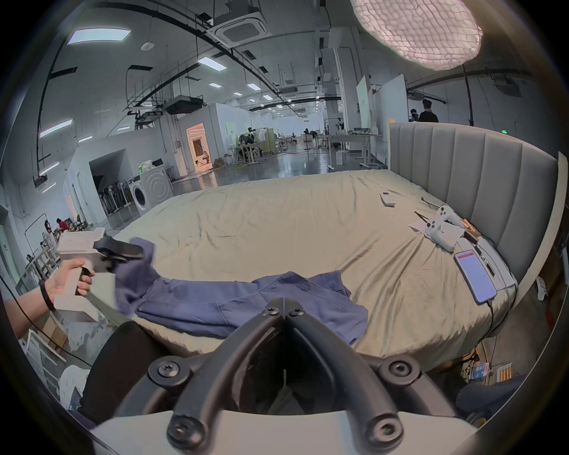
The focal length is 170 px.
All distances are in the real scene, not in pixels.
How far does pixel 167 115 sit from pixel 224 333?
8.766m

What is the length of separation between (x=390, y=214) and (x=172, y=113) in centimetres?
835.6

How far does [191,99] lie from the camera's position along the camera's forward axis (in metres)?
4.876

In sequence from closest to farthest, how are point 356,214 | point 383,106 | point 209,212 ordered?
point 356,214
point 209,212
point 383,106

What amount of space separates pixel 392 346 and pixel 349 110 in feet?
20.940

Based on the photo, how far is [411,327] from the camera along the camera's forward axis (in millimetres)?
201

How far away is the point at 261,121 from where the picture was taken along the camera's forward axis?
20.699 ft

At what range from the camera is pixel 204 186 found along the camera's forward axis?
4.065 metres

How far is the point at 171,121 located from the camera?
547.1 cm

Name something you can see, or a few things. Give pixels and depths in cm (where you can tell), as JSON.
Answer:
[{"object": "phone", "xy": [476, 276]}, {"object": "blue short-sleeved shirt", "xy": [246, 299]}, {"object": "remote", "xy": [387, 198], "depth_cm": 61.2}, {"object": "grey padded headboard", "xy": [476, 185]}]

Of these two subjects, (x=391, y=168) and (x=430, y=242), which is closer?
(x=430, y=242)

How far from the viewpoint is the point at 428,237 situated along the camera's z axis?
383mm

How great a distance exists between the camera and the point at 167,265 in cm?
44.9

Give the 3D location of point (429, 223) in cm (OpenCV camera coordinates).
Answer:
(44.7, -1.3, 39.2)

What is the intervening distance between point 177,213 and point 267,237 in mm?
700

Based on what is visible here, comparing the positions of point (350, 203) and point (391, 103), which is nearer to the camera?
point (350, 203)

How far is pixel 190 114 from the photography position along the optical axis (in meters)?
5.598

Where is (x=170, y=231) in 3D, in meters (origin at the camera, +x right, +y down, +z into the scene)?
(-0.535, 0.020, 0.670)
